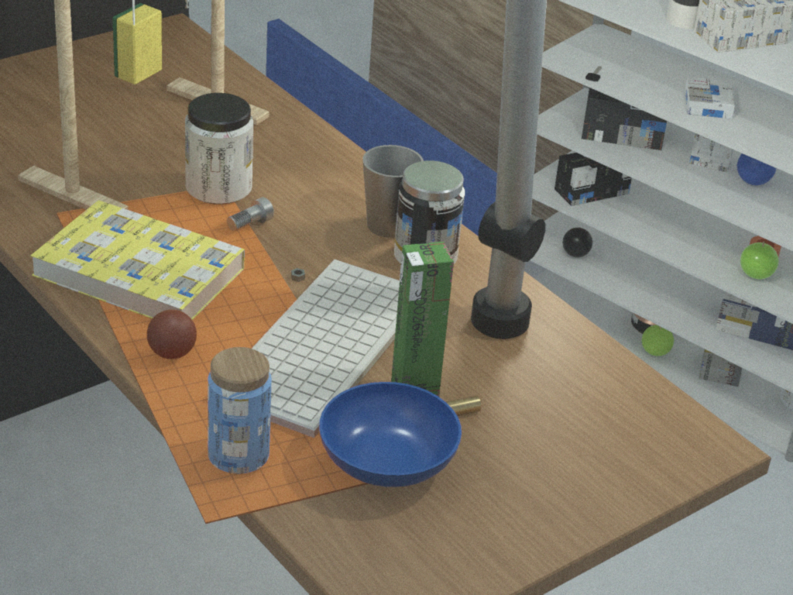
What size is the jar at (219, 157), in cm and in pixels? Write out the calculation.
Physical span ~ 14.3 cm
Opposite edges: (219, 93), (219, 204)
Span in pixels = 204 - 93 = 111 px
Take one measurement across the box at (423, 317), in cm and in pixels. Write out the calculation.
Physical span ~ 5.7 cm
Opposite edges: (396, 315), (447, 319)
Span in pixels = sqrt((447 - 396)**2 + (319 - 315)**2) = 51 px
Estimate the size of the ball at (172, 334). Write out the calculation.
Physical span ~ 5.5 cm
Opposite edges: (154, 316), (188, 351)
Span in pixels = sqrt((188 - 154)**2 + (351 - 316)**2) = 49 px
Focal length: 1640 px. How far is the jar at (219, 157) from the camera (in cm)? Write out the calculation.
Distance = focal length * physical span / span in pixels = 1640 * 14.3 / 111 = 211.3 cm
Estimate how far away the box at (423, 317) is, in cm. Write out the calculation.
Distance = focal length * physical span / span in pixels = 1640 * 5.7 / 51 = 183.3 cm
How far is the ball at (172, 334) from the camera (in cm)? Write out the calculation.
Distance = focal length * physical span / span in pixels = 1640 * 5.5 / 49 = 184.1 cm
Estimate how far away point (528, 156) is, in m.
1.808
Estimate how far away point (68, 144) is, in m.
2.076
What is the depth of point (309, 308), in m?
1.942
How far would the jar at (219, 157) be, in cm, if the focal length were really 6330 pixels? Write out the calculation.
Distance = focal length * physical span / span in pixels = 6330 * 14.3 / 111 = 815.5 cm
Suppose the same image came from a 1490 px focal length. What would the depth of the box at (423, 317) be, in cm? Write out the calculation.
Distance = focal length * physical span / span in pixels = 1490 * 5.7 / 51 = 166.5 cm
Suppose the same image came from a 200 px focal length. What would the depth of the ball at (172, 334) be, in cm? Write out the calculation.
Distance = focal length * physical span / span in pixels = 200 * 5.5 / 49 = 22.4 cm
